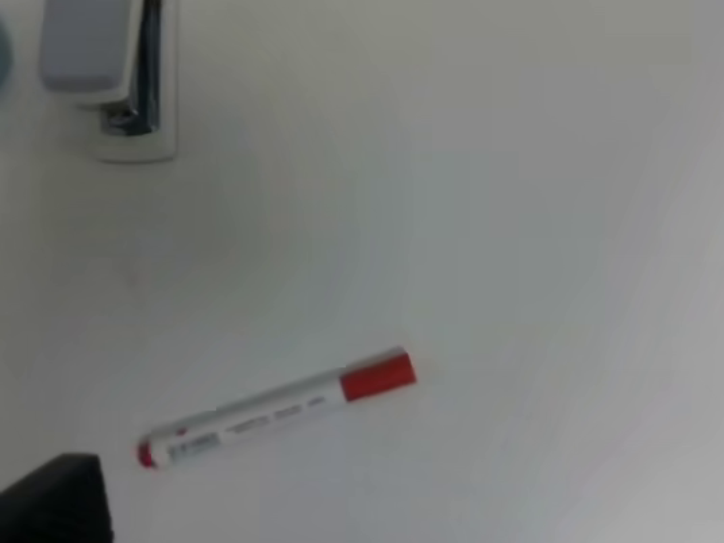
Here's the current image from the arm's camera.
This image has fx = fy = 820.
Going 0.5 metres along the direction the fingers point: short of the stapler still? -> No
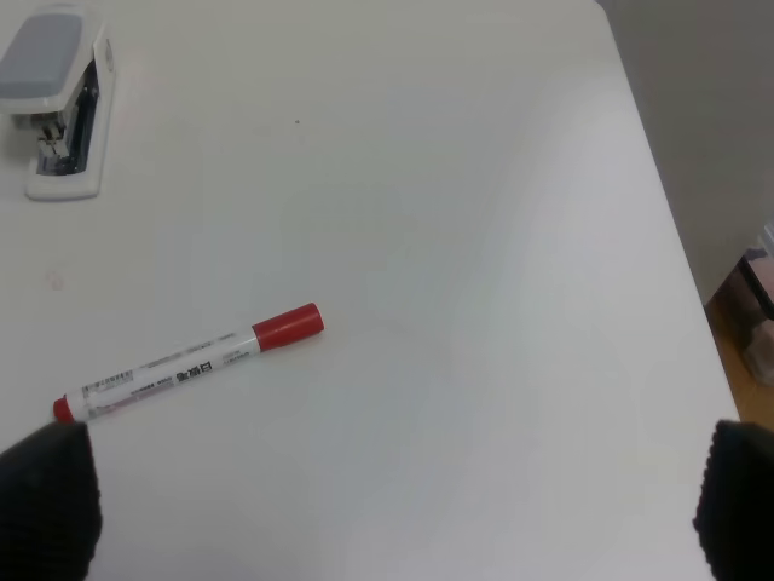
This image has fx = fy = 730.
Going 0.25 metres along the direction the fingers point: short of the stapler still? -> Yes
